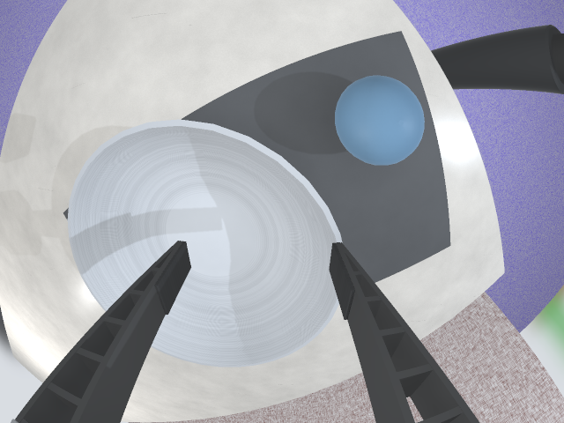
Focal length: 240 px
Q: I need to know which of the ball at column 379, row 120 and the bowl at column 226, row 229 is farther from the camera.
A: the bowl
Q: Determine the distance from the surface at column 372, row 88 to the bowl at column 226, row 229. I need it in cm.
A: approx. 14.4 centimetres
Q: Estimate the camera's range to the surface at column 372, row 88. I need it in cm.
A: approx. 10.8 centimetres
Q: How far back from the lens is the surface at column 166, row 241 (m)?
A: approx. 0.190 metres
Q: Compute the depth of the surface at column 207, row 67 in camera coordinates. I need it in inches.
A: approx. 5.6 inches
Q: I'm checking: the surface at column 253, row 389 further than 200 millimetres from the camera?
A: yes
